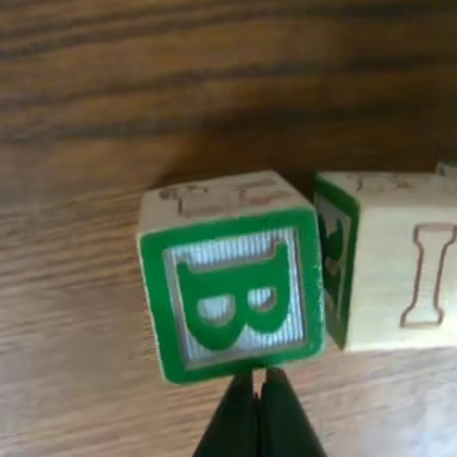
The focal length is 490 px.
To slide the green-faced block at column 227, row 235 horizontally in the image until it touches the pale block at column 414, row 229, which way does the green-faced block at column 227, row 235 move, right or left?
right

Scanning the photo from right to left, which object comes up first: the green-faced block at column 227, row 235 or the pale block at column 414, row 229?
the pale block

